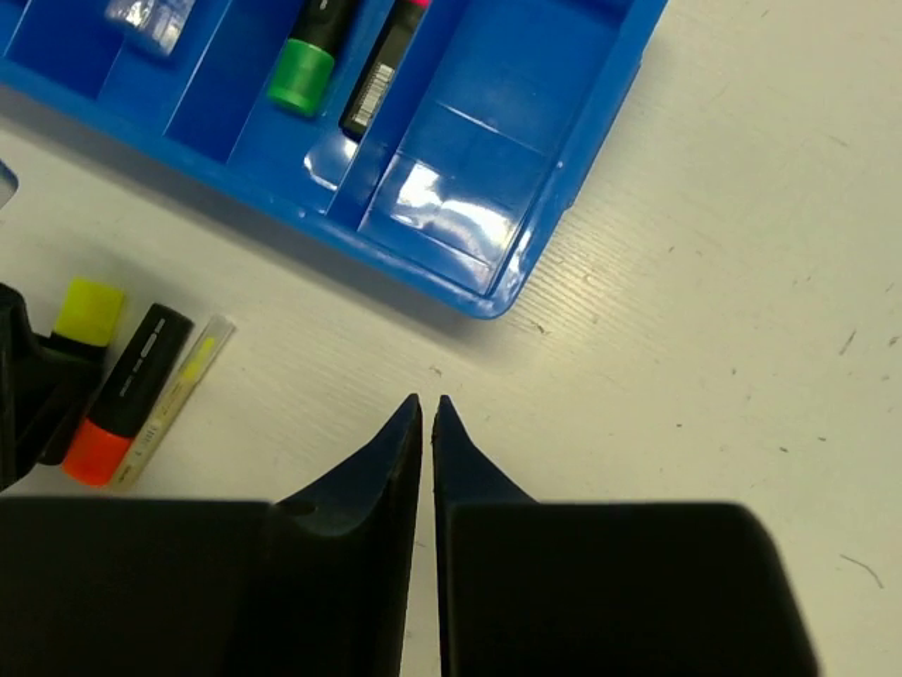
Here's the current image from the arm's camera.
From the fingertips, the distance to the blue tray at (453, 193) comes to 181 mm.
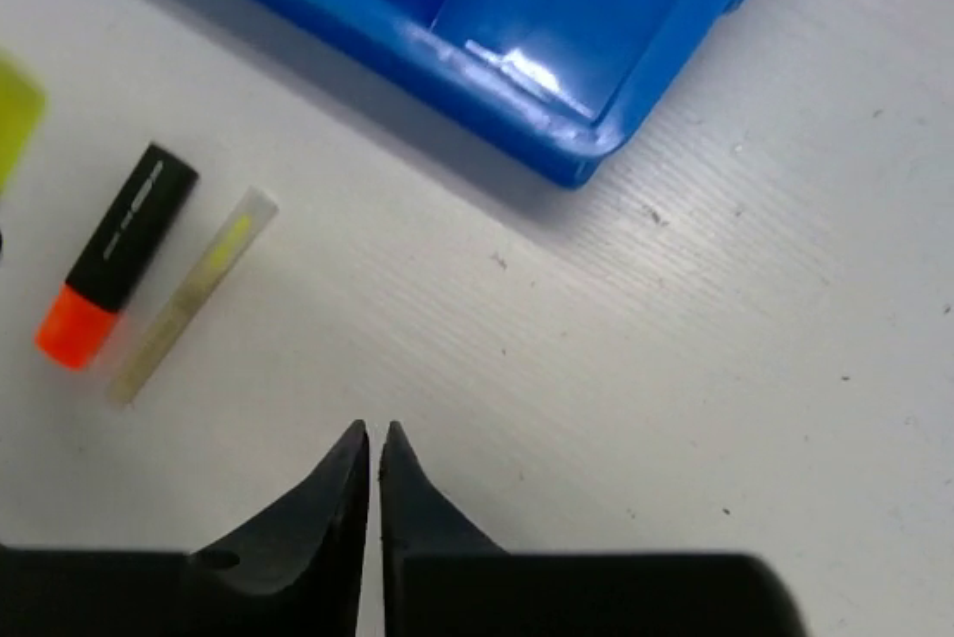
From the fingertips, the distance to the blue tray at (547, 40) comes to 189 mm.
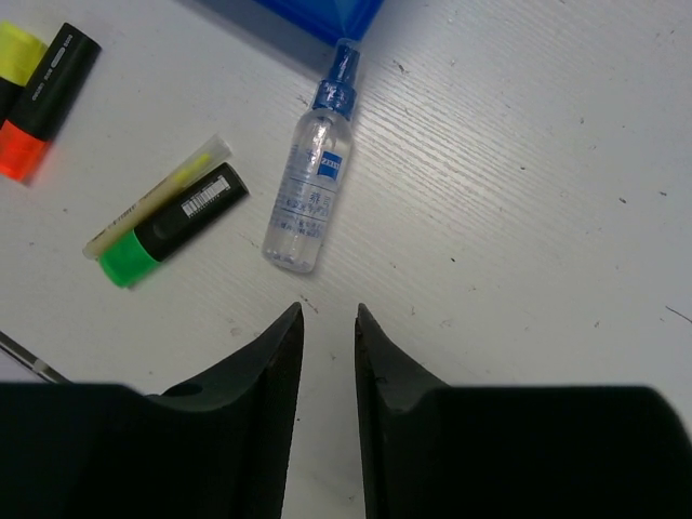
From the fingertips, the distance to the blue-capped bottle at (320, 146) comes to 115 mm.
